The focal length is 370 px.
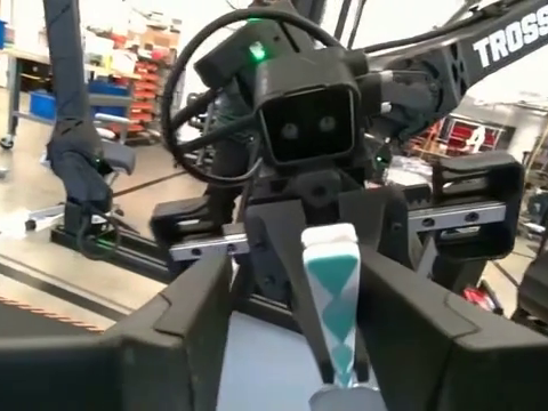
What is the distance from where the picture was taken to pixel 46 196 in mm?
2696

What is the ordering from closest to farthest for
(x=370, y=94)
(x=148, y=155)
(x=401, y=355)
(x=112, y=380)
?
(x=112, y=380), (x=401, y=355), (x=370, y=94), (x=148, y=155)

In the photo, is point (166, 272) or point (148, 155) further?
point (148, 155)

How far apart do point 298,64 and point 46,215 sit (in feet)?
8.61

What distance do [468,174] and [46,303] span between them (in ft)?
6.01

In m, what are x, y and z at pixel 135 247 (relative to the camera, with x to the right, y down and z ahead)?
(-0.200, 0.060, 0.524)

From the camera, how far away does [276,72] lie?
0.556ft

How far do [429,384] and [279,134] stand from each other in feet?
0.41

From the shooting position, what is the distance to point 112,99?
3513mm

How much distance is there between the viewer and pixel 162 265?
1.603ft

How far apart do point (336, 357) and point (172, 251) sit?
0.10 meters

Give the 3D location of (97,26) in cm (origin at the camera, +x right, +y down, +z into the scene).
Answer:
(-196.9, -199.4, 400.4)

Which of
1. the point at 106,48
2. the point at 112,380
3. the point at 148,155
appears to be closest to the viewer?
the point at 112,380

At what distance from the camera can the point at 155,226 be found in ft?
0.60

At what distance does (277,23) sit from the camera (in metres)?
0.22

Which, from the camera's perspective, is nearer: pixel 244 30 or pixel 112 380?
pixel 112 380

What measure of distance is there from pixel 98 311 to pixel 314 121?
5.740 feet

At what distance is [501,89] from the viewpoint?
3766 millimetres

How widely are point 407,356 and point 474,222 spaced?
125 mm

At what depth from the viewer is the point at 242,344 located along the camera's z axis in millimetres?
401

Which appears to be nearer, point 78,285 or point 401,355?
point 401,355

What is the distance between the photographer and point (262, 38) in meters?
0.21

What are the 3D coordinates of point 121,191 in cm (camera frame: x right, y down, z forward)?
(-133.9, -12.6, 318.6)
